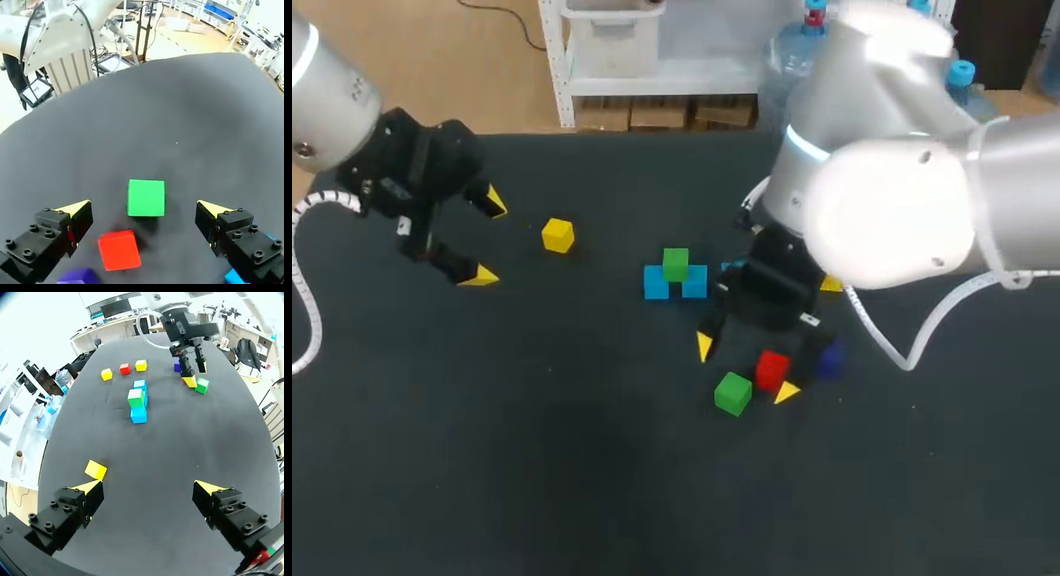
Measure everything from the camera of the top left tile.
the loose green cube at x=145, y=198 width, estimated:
3.0 cm
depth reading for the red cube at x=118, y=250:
9.3 cm
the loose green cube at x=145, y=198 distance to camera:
11.2 cm
